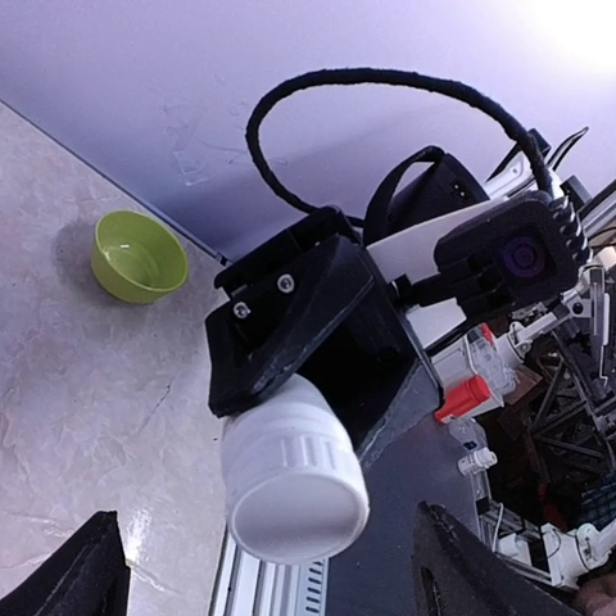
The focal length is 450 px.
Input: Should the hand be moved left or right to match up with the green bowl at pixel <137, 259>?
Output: Left, judging by the image.
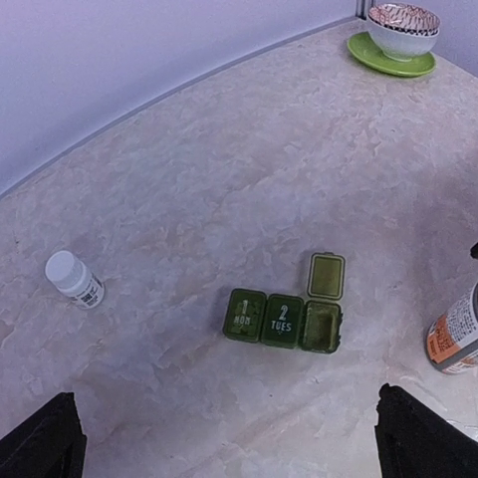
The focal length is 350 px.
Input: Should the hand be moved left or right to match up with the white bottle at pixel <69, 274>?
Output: Left, judging by the image.
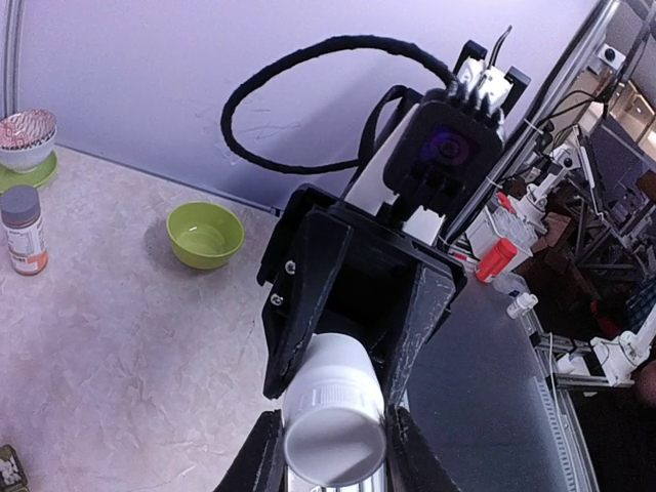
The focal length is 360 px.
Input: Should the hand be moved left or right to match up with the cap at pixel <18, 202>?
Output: Left, judging by the image.
